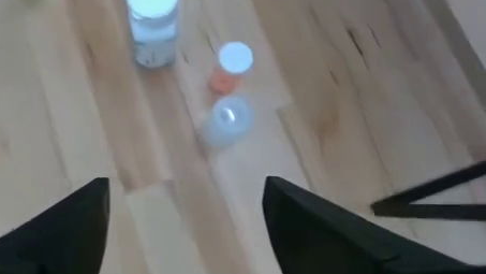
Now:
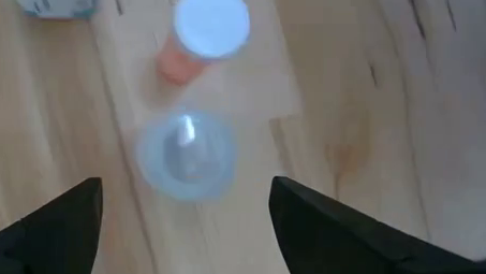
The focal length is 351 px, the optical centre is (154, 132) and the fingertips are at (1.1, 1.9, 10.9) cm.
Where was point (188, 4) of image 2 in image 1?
[225, 53]
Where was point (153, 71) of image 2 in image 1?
[208, 90]
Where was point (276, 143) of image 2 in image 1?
[281, 122]
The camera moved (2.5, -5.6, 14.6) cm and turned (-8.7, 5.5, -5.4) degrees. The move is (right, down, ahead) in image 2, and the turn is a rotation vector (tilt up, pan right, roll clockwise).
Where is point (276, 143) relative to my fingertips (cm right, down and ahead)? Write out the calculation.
Same point in image 1: (281, 122)
Lens distortion: small
With the camera's turn undone = (281, 122) rotated by (8.7, -5.5, 5.4) degrees = (248, 79)
Shift in y = 79 - 143 = -64 px
Pixels from centre = 79 - 132 = -53 px
Depth = (focal length × move down - pixels from centre × move ahead) / shift = (351 × (-5.6) - (-53) × 14.6) / (-64) = (-1965.6 - (-773.8)) / (-64) = -1191.8 / (-64) = 18.6 cm
Right of the camera = (x - centre x) × depth / focal length = (276 - 154) × 18.6 / 351 = 6.5 cm
Down from the camera = (y - centre y) × depth / focal length = (143 - 132) × 18.6 / 351 = 0.6 cm
Offset = (right, down, depth) - fingertips = (6.5, 0.6, 18.6) - (1.1, 1.9, 10.9) = (5.4, -1.3, 7.7) cm
Between the fingers? no
